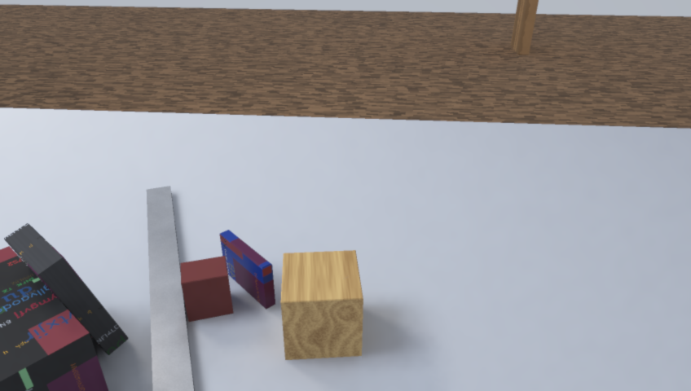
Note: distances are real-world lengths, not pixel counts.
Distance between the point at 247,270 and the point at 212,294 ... 0.027 m
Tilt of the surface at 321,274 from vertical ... 90°
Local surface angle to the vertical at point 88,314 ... 0°
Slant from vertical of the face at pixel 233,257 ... 0°
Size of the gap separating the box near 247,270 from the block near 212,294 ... 0.008 m
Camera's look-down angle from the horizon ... 30°
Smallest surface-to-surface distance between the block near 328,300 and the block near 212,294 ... 0.033 m
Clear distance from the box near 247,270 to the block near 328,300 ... 0.008 m
